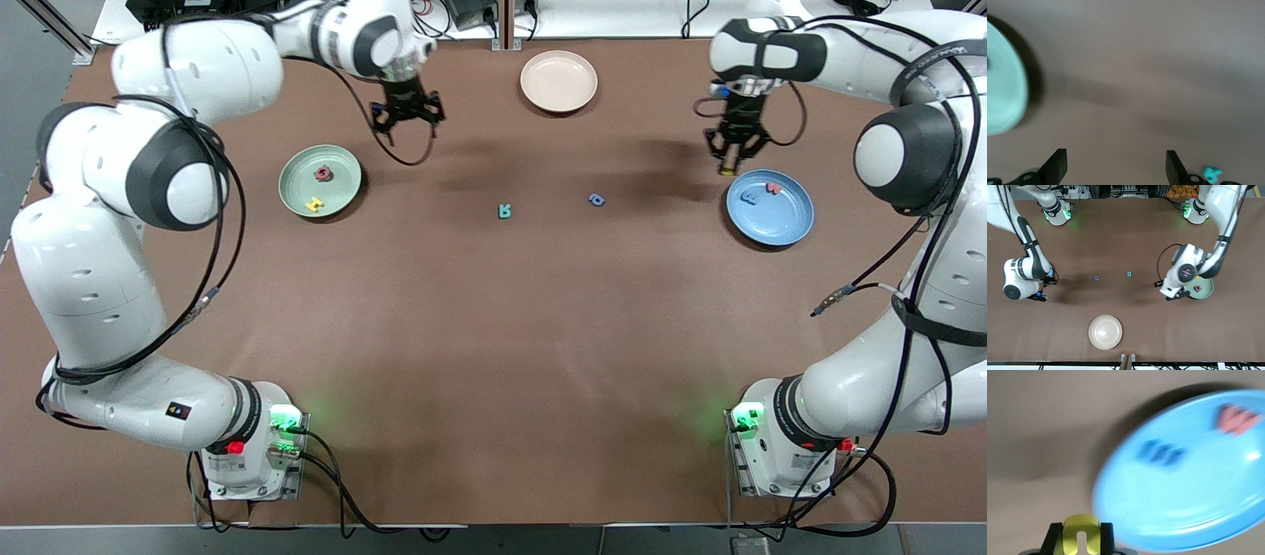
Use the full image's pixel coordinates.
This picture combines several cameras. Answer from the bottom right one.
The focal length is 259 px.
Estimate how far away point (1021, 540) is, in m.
0.286
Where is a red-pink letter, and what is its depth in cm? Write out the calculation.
Position in the image: (1236, 418)
Edges: (1234, 435), (1243, 407)
Apparent size = √((1243 − 1234)² + (435 − 407)²) = 29 px
Actual size ≈ 2.5 cm
Distance from the camera = focal length × actual size / apparent size = 259 × 2.5 / 29 = 22.3 cm
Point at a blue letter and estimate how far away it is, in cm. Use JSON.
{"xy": [1158, 452], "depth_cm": 22.3}
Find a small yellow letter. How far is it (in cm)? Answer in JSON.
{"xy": [1081, 520], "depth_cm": 14.8}
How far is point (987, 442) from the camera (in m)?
0.206
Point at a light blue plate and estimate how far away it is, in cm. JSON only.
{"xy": [1204, 473], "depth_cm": 25.2}
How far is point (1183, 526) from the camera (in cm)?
28.8
